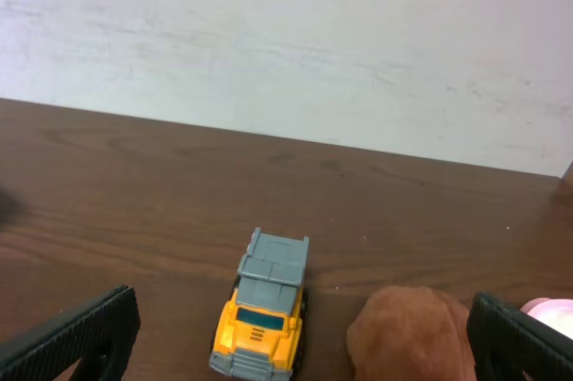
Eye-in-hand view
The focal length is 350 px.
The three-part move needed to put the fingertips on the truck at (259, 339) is 2.5 centimetres left, 11.1 centimetres down and 9.2 centimetres forward.
